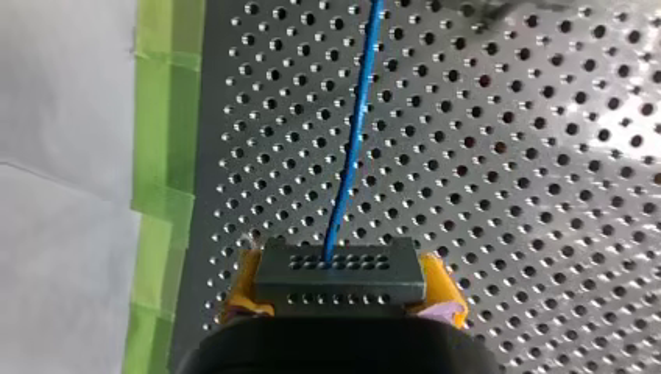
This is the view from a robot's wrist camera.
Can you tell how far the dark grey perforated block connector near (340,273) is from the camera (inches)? The dark grey perforated block connector near (340,273) lies at roughly 4.5in from the camera.
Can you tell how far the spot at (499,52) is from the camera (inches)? The spot at (499,52) lies at roughly 11.8in from the camera.
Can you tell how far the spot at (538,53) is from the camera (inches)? The spot at (538,53) lies at roughly 11.6in from the camera.
